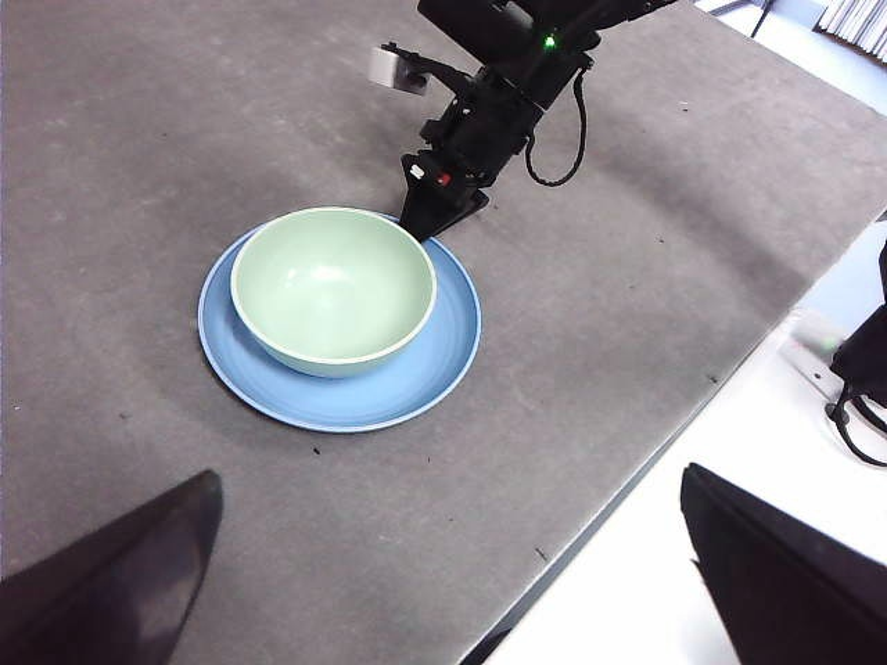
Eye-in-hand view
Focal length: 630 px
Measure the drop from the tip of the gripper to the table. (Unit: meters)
0.269

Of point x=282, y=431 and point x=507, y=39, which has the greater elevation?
point x=507, y=39

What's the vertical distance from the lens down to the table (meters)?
0.383

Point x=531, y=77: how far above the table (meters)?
0.162

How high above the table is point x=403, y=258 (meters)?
0.031

